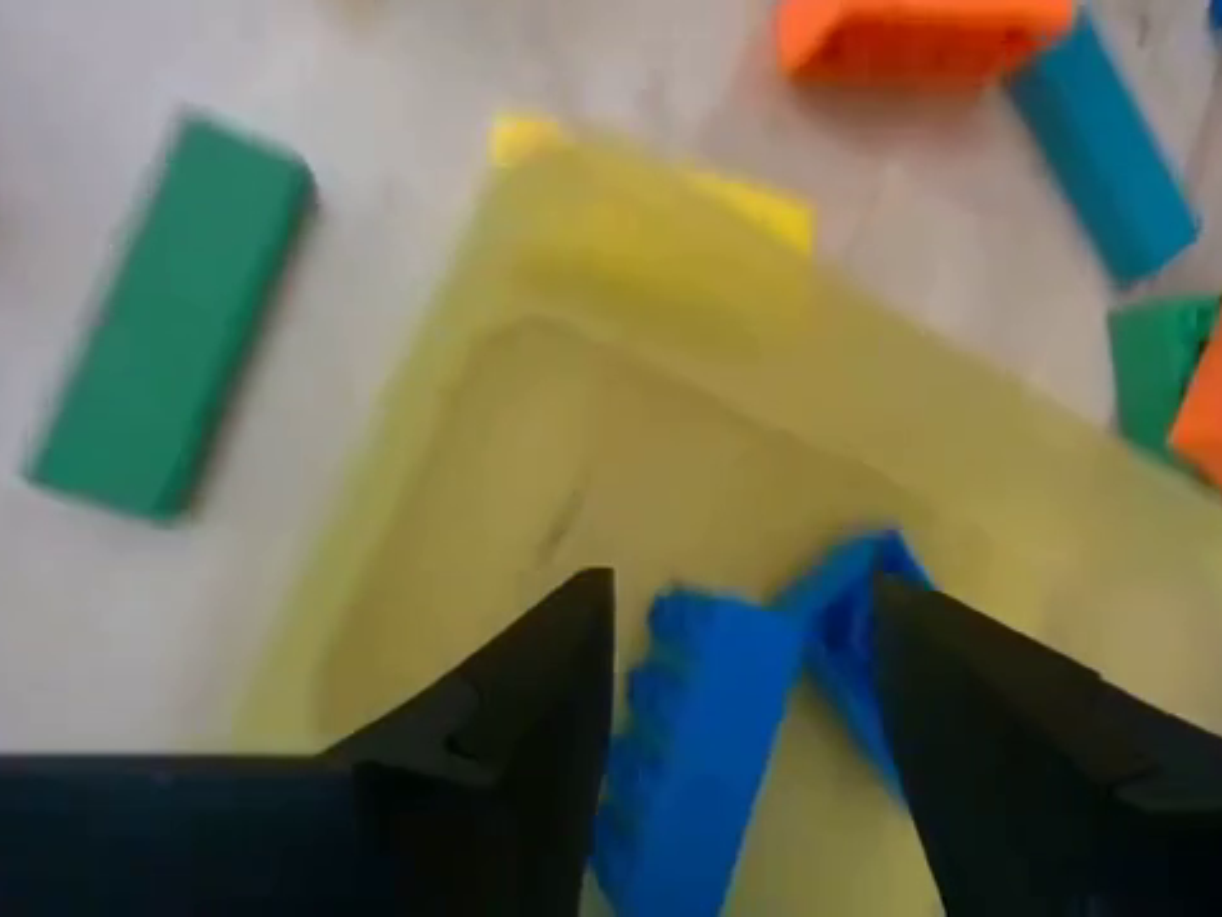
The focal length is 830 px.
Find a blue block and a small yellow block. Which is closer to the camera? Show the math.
Blue block: at (1073, 98), depth ≈ 22.1 cm
Small yellow block: at (523, 131), depth ≈ 18.4 cm
Depths: 18.4 < 22.1
Closer: small yellow block
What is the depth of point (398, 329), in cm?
17.6
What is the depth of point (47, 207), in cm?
15.7
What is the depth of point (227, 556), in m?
0.164
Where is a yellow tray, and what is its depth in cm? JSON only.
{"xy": [670, 411], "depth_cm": 19.5}
